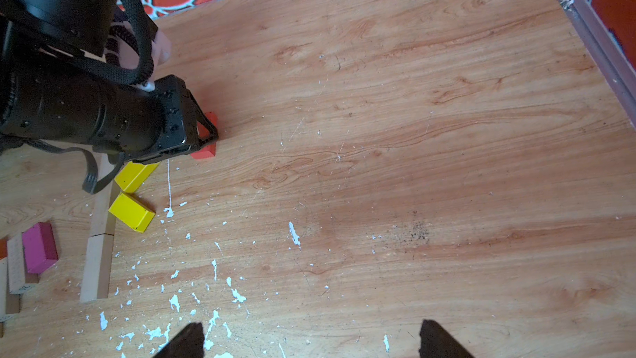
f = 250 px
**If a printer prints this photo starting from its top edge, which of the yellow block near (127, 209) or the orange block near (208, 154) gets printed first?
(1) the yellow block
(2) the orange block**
2

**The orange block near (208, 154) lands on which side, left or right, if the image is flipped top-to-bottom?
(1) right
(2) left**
2

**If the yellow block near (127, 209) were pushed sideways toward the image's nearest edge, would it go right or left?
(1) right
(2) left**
2

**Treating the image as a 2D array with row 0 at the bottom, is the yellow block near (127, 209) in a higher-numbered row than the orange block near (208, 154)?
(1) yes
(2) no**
2

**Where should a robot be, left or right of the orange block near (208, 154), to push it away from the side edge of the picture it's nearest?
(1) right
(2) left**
2

